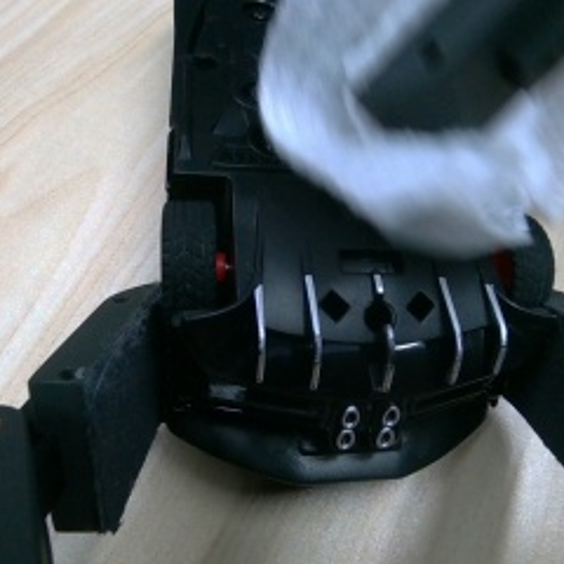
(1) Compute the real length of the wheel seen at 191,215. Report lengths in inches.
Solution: 0.7 in.
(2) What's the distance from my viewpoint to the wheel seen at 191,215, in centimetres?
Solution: 7.9 cm.
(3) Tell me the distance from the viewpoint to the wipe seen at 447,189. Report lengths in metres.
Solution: 0.075 m.
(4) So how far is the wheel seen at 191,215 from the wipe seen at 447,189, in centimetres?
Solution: 3.9 cm.
